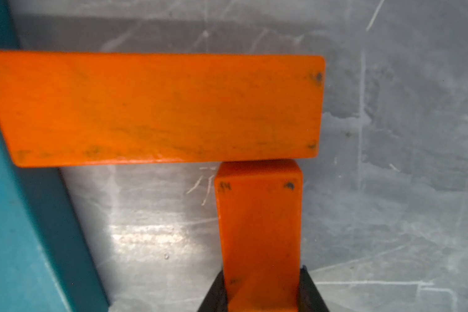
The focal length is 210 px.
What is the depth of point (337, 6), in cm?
6.9
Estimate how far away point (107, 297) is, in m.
0.094
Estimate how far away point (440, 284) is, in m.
0.115
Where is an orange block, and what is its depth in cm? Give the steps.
Pixel: (259, 226)
Endpoints: (222, 256), (300, 256)
Size in the image = 300 − 222 = 78 px
Real size ≈ 2.8 cm
Depth = focal length × real size ÷ size in the image = 210 × 2.8 ÷ 78 = 7.5 cm
